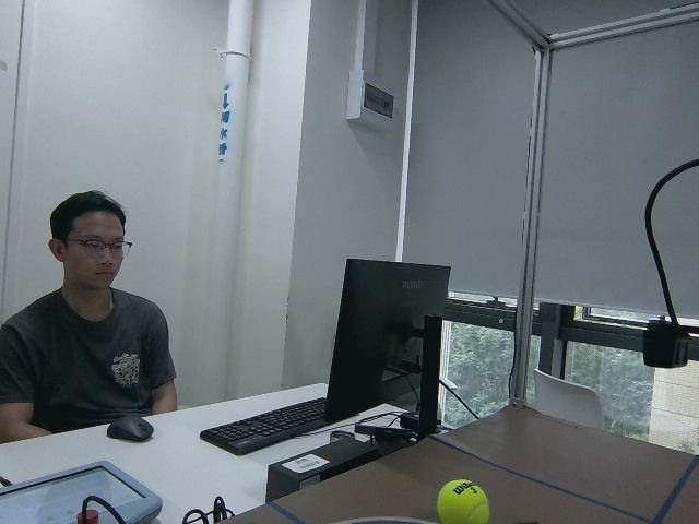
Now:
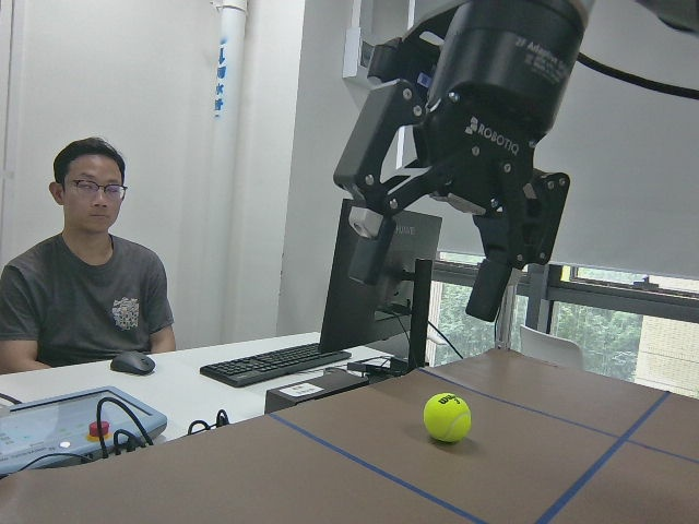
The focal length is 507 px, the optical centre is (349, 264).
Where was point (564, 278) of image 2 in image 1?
[576, 318]
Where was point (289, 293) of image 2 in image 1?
[295, 337]
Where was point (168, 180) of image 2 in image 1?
[172, 225]
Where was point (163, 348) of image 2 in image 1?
[164, 406]
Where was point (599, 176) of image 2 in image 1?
[608, 213]
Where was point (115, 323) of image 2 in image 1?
[114, 381]
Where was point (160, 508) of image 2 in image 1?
out of view
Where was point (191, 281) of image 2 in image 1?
[195, 325]
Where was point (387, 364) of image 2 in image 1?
[397, 421]
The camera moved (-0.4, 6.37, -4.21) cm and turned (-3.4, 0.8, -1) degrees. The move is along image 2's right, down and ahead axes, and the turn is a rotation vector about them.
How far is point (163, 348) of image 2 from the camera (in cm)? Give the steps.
Match in image 1: (164, 406)
Lens distortion: small
Without the rotation = (164, 406) rotated by (3.4, -0.8, 1) degrees = (157, 371)
Parallax in y = 371 − 348 = 23 px
Pixels from centre = 371 − 264 = 107 px
Depth = (focal length × move down − pixels from centre × move ahead) ÷ parallax = (507 × 6.37 − 107 × (-4.21)) ÷ 23 = (3229.59 − (-450.47)) ÷ 23 = 3680.06 ÷ 23 = 160.0 cm
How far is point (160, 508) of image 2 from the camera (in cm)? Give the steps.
Match in image 1: out of view, so can't triangulate
Depth ≈ 50.2 cm
